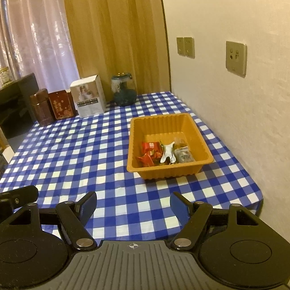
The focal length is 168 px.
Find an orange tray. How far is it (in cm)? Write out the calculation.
Pixel: (201, 136)
Edges: (128, 149), (205, 142)
Size in pixels = √((205 − 128)² + (149 − 142)²) = 77 px
Actual size ≈ 21.5 cm
Depth = focal length × actual size ÷ size in pixels = 168 × 21.5 ÷ 77 = 46.9 cm
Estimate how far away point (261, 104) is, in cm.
29.4
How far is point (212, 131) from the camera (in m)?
0.567
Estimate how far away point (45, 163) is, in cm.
57.7
